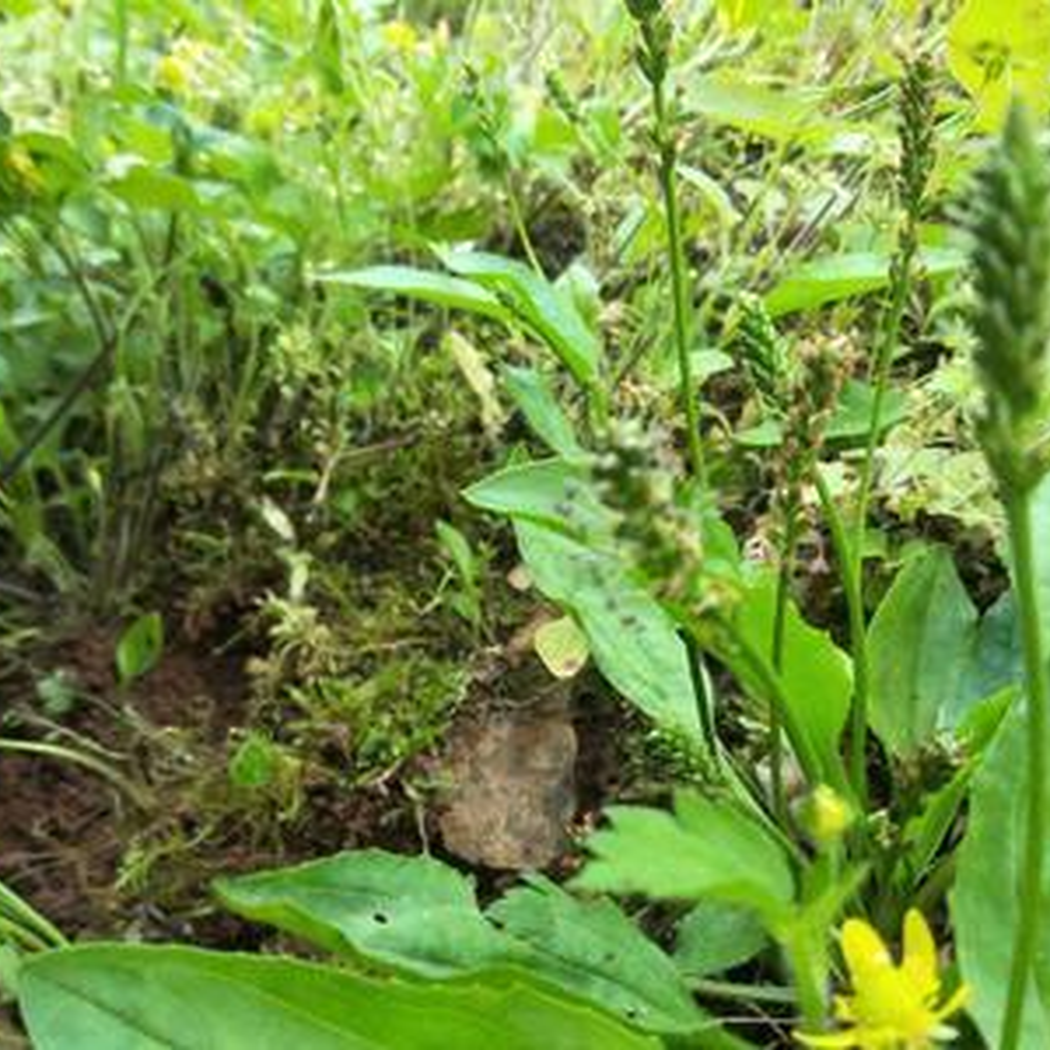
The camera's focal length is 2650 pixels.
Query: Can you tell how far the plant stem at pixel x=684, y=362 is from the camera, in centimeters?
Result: 42.7 centimeters
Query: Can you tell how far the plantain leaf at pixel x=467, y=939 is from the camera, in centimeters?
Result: 43.3 centimeters
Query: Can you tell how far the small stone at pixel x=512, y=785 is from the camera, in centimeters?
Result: 52.0 centimeters
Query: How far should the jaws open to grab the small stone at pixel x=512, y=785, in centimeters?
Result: 2.6 centimeters
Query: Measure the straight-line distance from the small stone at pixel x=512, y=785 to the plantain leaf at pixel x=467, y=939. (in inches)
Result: 3.5 inches
